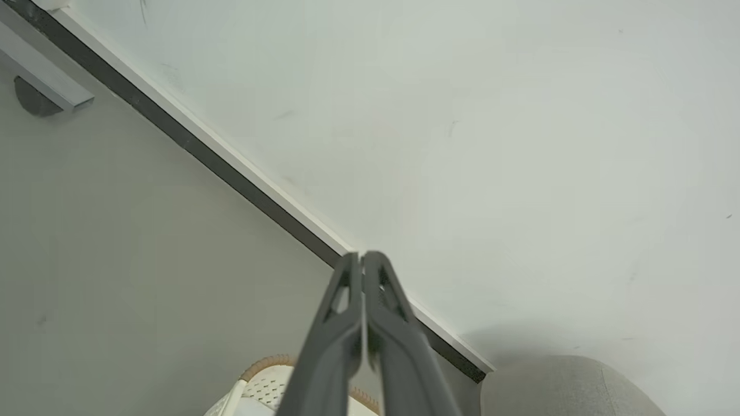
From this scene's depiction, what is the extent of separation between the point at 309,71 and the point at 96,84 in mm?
379

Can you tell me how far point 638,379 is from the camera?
32.04 inches

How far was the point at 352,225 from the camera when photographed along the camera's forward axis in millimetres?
726

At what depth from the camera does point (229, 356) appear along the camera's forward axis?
1.703ft

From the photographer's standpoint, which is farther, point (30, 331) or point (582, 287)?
point (582, 287)

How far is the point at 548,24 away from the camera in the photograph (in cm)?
50.2

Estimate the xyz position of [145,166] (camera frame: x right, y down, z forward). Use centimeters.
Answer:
(-37.4, -7.0, 61.0)

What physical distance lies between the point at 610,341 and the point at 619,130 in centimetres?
46.9

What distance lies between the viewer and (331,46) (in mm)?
558

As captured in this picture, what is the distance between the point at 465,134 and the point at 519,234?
214mm

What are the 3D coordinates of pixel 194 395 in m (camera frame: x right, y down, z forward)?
(-0.228, 0.244, 0.456)

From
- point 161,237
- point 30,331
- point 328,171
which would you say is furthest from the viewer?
point 328,171

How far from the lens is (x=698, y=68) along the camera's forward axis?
1.638 ft

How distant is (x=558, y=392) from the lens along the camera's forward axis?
1.999 feet

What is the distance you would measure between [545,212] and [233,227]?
0.543 metres

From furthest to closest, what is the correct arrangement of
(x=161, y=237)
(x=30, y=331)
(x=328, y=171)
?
(x=328, y=171) > (x=161, y=237) > (x=30, y=331)

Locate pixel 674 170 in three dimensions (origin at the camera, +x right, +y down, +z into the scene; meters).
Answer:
(0.456, -0.056, 0.572)

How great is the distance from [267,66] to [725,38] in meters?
0.612

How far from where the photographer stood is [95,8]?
1.896 ft

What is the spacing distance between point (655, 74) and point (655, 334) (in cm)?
52.5

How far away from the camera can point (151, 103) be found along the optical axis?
644 millimetres

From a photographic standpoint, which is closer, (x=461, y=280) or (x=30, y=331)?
(x=30, y=331)

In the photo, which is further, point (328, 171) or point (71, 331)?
point (328, 171)
